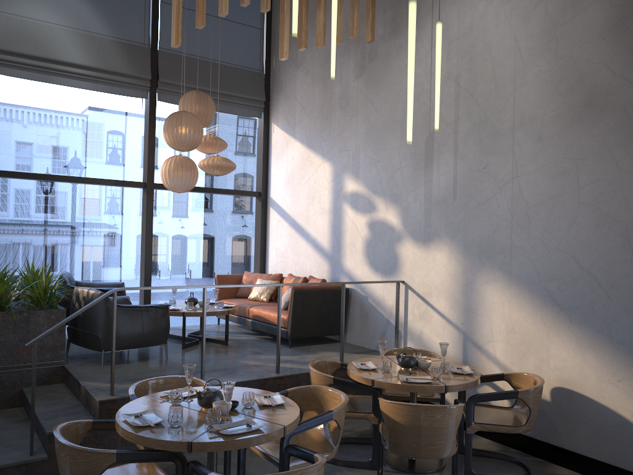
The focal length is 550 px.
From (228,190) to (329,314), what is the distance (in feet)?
9.20

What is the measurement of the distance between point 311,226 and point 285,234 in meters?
0.72

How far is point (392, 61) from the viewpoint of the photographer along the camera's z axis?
636cm

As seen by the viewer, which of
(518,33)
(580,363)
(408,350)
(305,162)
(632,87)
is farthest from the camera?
(305,162)

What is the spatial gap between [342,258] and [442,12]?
3.10 metres

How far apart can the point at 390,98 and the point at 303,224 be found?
229 centimetres

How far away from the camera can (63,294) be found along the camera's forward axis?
6.32 metres

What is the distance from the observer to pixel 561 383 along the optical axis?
4553 millimetres

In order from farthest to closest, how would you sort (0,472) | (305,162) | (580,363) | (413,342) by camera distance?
(305,162)
(413,342)
(580,363)
(0,472)

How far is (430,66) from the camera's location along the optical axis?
587 cm

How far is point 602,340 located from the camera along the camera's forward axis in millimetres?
4284

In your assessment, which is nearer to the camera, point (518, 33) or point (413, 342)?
point (518, 33)

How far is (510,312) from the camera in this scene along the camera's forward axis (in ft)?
16.3

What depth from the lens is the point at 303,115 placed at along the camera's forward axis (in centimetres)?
791

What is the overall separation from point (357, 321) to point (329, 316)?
36cm

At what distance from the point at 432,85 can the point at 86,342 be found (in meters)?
4.40

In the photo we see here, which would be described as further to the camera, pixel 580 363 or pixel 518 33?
pixel 518 33

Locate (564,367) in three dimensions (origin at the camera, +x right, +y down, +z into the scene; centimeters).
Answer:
(205, 107, 453)

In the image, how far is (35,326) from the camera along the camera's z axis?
17.1 ft

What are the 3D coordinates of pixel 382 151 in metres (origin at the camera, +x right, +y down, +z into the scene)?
(0.78, -1.01, 6.46)

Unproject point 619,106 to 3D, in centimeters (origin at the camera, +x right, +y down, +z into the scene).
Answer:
(234, -101, 422)

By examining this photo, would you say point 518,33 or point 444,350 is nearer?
point 444,350

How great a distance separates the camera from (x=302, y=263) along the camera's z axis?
782cm
